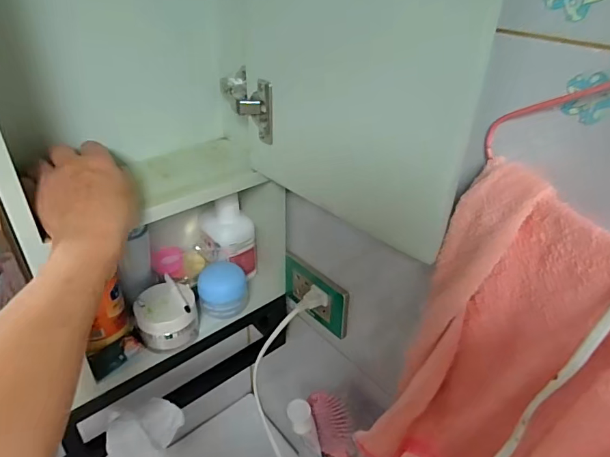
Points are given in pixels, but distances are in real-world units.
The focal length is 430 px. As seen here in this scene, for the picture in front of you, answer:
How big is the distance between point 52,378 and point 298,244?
35.8cm

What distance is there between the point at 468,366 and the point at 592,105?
20.3 cm

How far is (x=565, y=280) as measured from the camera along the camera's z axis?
9.49 inches

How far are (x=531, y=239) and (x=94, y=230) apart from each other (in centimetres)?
29.4

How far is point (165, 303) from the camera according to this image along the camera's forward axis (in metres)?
0.488

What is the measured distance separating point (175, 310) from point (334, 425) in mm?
263

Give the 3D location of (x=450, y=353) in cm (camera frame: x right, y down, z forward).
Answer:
(11.7, 10.1, 34.8)

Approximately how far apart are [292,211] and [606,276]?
0.371 meters

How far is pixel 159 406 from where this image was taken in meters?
0.542

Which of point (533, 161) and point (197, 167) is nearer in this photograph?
point (533, 161)

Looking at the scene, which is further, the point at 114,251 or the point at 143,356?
the point at 143,356

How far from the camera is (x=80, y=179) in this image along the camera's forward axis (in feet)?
1.157

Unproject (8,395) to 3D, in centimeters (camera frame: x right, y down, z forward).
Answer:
(-14.3, 8.1, 20.8)

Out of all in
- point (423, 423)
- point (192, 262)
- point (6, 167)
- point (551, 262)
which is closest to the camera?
point (551, 262)

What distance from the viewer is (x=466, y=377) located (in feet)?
1.132

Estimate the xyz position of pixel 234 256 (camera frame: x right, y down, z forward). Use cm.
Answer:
(-9.0, 3.5, 55.6)

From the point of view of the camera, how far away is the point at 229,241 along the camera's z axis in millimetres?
543

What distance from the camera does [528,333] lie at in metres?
0.273

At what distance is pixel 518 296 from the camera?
0.279m

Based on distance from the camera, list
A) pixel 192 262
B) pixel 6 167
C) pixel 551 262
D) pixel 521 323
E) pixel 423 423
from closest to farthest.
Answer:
1. pixel 551 262
2. pixel 521 323
3. pixel 6 167
4. pixel 423 423
5. pixel 192 262

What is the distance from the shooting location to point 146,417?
0.533 meters

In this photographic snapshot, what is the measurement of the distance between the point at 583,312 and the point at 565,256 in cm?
3.1

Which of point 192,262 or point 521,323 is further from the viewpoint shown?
point 192,262
